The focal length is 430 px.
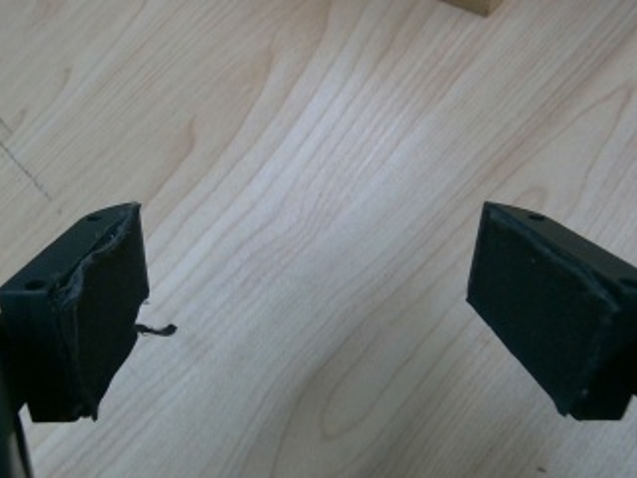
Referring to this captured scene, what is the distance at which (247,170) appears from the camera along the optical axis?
0.17 m

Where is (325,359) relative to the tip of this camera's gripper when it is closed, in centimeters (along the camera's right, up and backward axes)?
(0.3, -3.6, -2.7)

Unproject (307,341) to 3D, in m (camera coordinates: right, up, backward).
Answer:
(-0.004, -0.034, -0.142)

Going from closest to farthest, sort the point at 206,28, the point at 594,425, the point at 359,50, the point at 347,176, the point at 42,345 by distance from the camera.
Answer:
the point at 42,345
the point at 594,425
the point at 347,176
the point at 359,50
the point at 206,28

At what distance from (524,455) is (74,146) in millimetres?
217

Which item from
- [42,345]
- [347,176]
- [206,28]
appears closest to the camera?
[42,345]

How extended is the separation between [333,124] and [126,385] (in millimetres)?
126

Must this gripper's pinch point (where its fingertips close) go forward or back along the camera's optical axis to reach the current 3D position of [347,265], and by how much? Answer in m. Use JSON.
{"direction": "forward", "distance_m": 0.038}

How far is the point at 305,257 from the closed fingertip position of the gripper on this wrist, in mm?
42

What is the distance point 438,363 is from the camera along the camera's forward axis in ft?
0.43

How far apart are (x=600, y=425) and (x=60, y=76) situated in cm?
27.6

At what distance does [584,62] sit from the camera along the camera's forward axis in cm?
16.5

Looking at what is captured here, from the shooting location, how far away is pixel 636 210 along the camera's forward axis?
0.461ft

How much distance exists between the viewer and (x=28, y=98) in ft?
0.73

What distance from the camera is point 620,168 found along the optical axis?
0.15 metres

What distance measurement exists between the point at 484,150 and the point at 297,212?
0.229 feet

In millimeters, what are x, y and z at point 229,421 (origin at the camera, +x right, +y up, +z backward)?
(-29, -58, -136)

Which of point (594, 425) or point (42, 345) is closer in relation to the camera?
point (42, 345)

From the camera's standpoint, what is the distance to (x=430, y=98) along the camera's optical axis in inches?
6.74

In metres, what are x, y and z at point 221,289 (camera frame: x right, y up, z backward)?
(-0.035, -0.019, -0.155)

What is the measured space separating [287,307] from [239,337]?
0.064 ft

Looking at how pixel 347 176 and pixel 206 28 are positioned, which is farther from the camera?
pixel 206 28

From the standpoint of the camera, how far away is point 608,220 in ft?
0.46

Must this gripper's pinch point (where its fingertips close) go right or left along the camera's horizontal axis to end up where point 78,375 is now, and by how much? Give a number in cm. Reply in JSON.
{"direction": "left", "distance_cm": 4.0}

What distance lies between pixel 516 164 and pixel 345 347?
85 millimetres

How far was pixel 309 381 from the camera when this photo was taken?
0.449 feet

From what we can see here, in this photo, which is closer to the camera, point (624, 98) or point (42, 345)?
point (42, 345)
